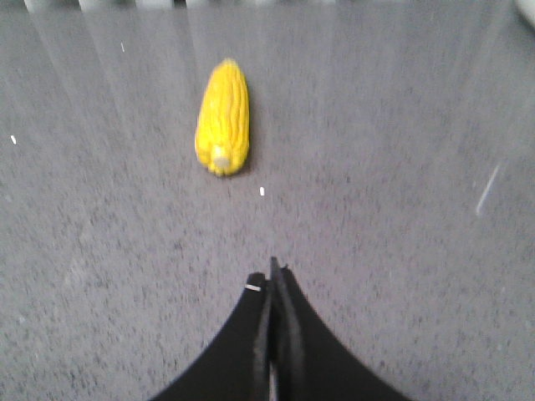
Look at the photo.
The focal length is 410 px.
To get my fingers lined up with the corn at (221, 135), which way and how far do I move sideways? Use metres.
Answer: My estimate is 0.044 metres left.
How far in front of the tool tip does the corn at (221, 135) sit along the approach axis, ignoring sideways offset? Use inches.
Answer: Approx. 10.5 inches.
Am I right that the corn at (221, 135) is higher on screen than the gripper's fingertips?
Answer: Yes.
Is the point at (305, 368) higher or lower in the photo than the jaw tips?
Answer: In the photo, the point at (305, 368) appears lower than the jaw tips.
